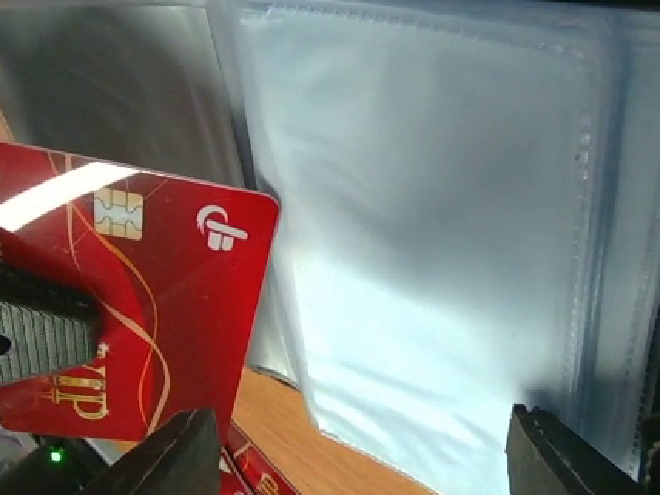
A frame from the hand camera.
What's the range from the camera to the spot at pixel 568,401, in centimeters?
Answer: 8.7 centimeters
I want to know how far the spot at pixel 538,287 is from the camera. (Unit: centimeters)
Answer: 8.0 centimeters
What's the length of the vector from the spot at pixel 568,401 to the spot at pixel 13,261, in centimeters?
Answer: 10.0 centimeters
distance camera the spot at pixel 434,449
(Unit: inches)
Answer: 4.6 inches
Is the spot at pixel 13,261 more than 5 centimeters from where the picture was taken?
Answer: yep
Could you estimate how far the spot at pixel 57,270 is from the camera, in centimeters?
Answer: 11.8 centimeters
